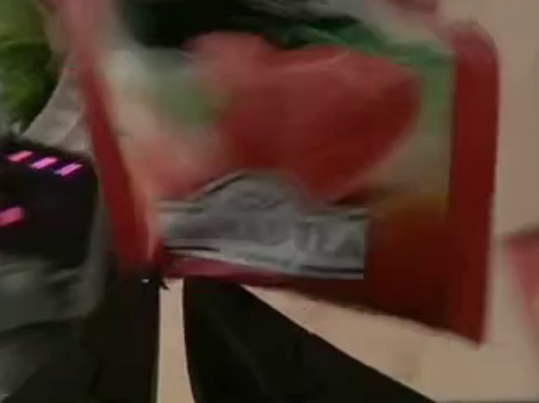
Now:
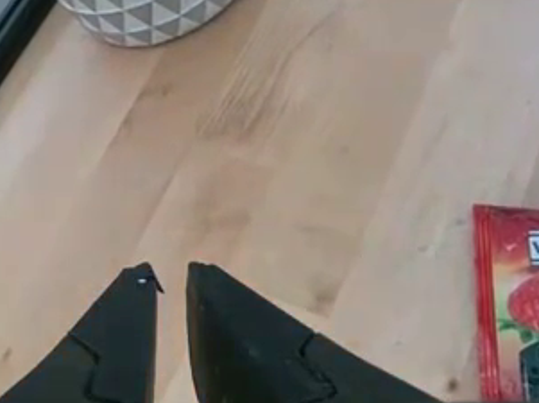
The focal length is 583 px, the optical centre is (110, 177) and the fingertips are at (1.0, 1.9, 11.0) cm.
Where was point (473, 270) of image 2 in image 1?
[526, 301]
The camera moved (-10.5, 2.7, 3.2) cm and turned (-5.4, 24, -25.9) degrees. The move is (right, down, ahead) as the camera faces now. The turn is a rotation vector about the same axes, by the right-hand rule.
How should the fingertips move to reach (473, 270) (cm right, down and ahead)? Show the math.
Match in image 1: (526, 301)
Lens distortion: small
Without the rotation = (526, 301) rotated by (5.4, -24, 25.9) degrees = (166, 322)
Parallax in x = 166 - 473 = -307 px
Pixels from centre = 166 - 110 = 56 px
Depth = (focal length * move right - pixels from centre * move ahead) / parallax = (583 * (-10.5) - 56 * 3.2) / (-307) = (-6121.5 - 179.2) / (-307) = -6300.7 / (-307) = 20.5 cm
Right of the camera = (x - centre x) * depth / focal length = (473 - 110) * 20.5 / 583 = 12.8 cm
Down from the camera = (y - centre y) * depth / focal length = (270 - 177) * 20.5 / 583 = 3.3 cm
From the fingertips = (right, down, depth) - fingertips = (12.8, 3.3, 20.5) - (1.0, 1.9, 11.0) = (11.8, 1.4, 9.5) cm
Between the fingers? no
